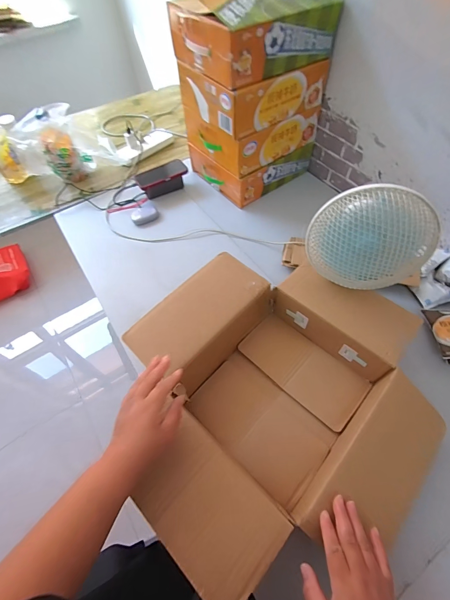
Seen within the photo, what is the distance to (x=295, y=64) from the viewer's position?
0.715 metres

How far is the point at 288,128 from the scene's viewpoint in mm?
830

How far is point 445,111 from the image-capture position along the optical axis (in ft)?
2.016

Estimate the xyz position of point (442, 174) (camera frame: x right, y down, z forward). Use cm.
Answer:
(50.2, -29.0, 67.8)

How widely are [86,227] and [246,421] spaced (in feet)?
2.358

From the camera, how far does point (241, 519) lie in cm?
39.8

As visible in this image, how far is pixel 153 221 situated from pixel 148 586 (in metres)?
0.891

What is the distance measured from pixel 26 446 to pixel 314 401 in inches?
56.17

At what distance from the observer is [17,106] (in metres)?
1.615

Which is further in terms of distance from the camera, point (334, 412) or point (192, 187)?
point (192, 187)

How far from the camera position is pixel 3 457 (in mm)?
1319

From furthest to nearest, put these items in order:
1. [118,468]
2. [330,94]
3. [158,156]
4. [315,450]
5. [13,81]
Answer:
[13,81] > [158,156] > [330,94] > [315,450] > [118,468]

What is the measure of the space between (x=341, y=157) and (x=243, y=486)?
889 mm

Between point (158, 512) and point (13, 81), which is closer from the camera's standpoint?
point (158, 512)

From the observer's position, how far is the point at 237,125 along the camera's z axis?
0.720 meters

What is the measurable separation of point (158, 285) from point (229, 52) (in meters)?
0.549

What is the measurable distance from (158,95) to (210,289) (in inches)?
49.64

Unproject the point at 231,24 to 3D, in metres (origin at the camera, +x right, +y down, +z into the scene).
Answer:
(0.013, -0.548, 0.587)

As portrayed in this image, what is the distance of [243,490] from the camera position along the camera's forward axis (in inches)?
16.57

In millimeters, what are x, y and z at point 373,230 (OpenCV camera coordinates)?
(240, -112, 475)

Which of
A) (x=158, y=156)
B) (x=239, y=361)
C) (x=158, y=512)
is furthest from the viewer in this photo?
(x=158, y=156)

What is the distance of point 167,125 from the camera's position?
48.37 inches

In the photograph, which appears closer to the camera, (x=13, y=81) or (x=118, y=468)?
(x=118, y=468)
